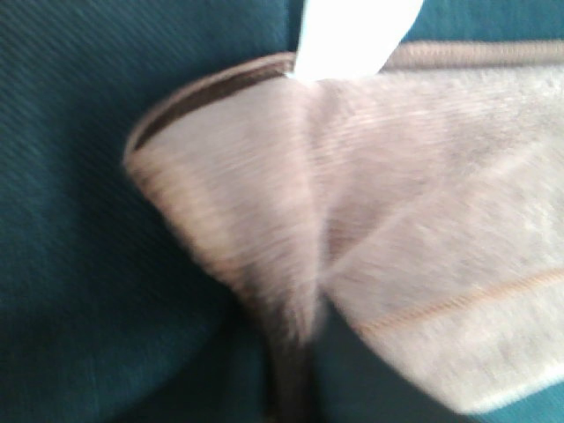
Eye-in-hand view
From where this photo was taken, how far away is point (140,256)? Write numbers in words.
Eleven centimetres
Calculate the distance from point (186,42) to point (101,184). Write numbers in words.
Four centimetres
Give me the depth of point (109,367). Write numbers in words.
Eleven centimetres
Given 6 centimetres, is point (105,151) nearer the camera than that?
No
